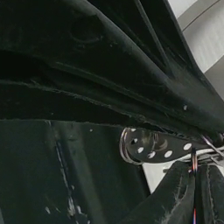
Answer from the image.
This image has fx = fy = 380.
Q1. What's the 3D distance pixel column 95, row 181 to pixel column 182, row 141? Answer in cm. Leave out the unit.
A1. 14.8

Q2. Of the two, pixel column 30, row 141 and pixel column 150, row 171, which one is farther back?
A2. pixel column 30, row 141

Q3. Would you say pixel column 95, row 181 or pixel column 182, row 141 is farther from the camera?
A3. pixel column 95, row 181

Q4. camera to pixel column 52, row 14 distance pls
Answer in cm. Leave out the unit.
A4. 9.4

Q5. Work out how far pixel column 52, row 14 is from pixel column 8, row 76. Answer in cm. Leave out the unit.
A5. 2.3

Q6. Estimate depth: pixel column 60, row 193. Answer in cm. Leave out the unit.
A6. 31.8

Q7. If I drew a straight line from pixel column 30, row 141 to pixel column 60, row 193, how long would it be? Answer in cm. Leave out the unit.
A7. 5.1

